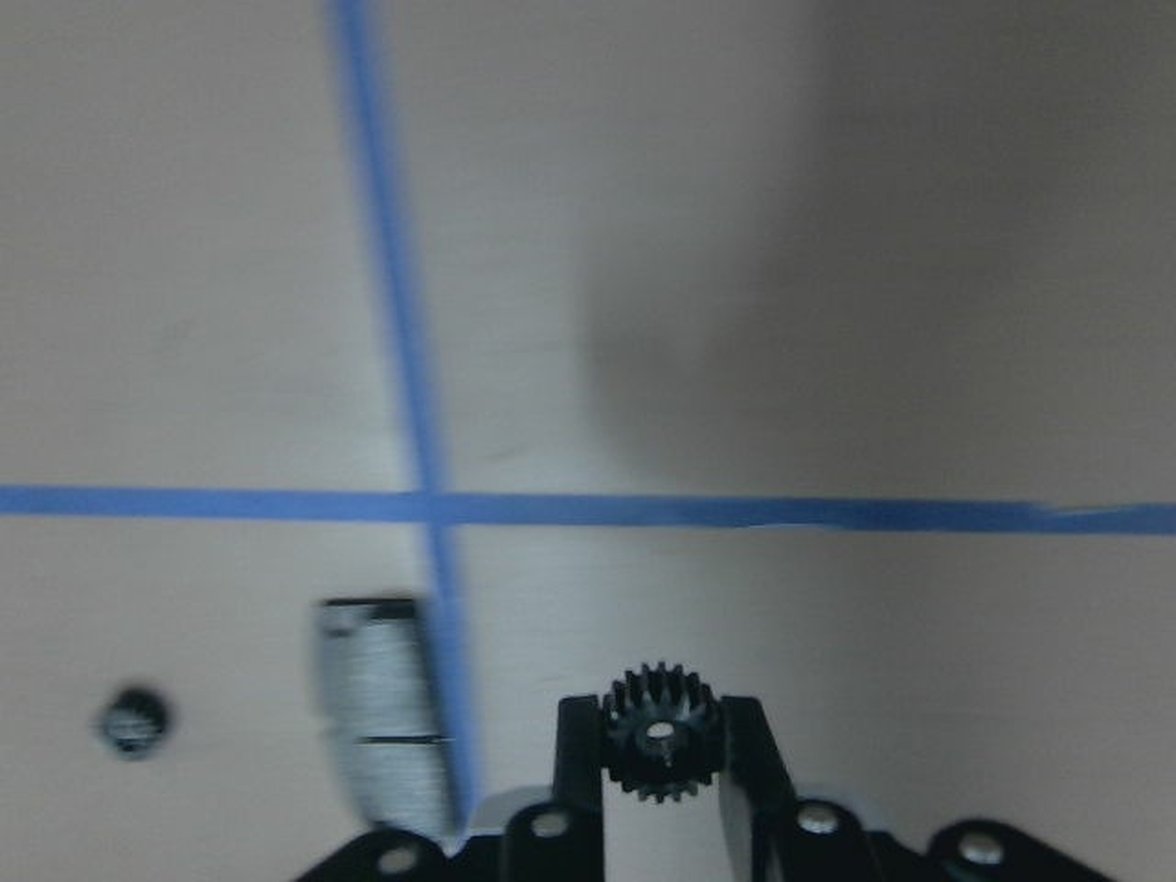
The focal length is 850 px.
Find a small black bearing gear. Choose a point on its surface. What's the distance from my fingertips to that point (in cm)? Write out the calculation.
Where the fingertips would meet: pixel (659, 750), depth ≈ 16.0 cm
Small black bearing gear: pixel (664, 715), depth ≈ 14.6 cm
Ahead = object depth - fingertip depth = 14.6 - 16.0 = -1.4 cm
Right of the fingertips ≈ 0.0 cm
Down from the fingertips ≈ -1.1 cm
Straight-line distance = √(ahead² + right² + down²) = √((-1.4)² + 0.0² + (-1.1)²) = 1.8 cm
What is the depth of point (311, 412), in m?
0.250
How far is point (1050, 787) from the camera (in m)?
0.272
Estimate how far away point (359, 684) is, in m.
0.270
